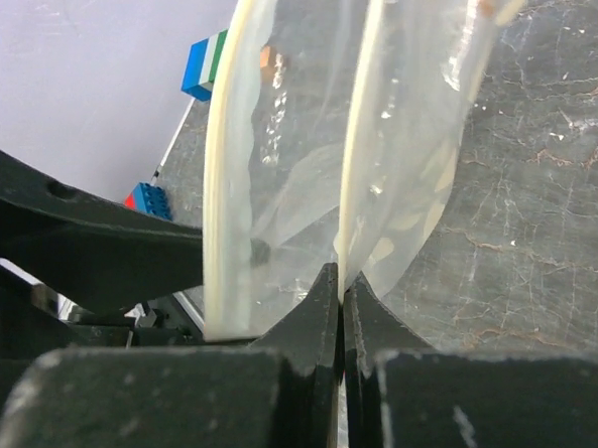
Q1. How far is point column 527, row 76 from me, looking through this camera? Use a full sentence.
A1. Seen from the camera, point column 527, row 76 lies at a depth of 28.7 centimetres.

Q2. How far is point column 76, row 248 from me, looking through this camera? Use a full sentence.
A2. Seen from the camera, point column 76, row 248 lies at a depth of 15.0 centimetres.

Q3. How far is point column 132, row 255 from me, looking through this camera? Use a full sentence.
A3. Seen from the camera, point column 132, row 255 lies at a depth of 16.1 centimetres.

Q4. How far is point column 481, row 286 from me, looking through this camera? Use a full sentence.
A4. Seen from the camera, point column 481, row 286 lies at a depth of 27.7 centimetres.

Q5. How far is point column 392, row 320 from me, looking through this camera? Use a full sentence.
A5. Seen from the camera, point column 392, row 320 lies at a depth of 9.2 centimetres.

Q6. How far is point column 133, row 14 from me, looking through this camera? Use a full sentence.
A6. Seen from the camera, point column 133, row 14 lies at a depth of 58.0 centimetres.

